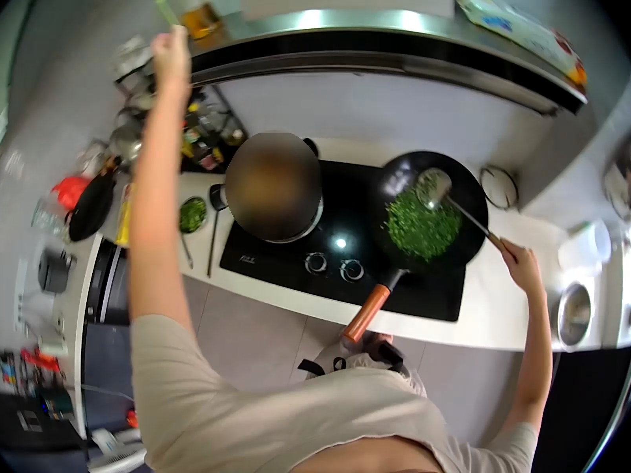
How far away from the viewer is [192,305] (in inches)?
56.11

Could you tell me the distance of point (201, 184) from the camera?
0.89 meters

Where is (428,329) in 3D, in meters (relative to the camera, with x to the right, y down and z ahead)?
(0.308, 0.251, 0.572)

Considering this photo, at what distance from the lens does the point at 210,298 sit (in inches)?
61.00

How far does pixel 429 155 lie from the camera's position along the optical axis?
54.0 centimetres

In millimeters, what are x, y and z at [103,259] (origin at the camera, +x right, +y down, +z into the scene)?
(-1261, 143, 1027)

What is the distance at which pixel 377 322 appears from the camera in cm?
60.8

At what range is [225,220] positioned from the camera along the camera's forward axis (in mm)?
783

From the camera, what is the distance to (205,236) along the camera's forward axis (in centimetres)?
79.0

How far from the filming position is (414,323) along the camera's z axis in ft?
1.93

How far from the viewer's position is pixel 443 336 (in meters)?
0.55

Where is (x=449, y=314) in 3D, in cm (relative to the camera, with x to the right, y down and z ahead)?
(36.8, 21.3, 56.6)
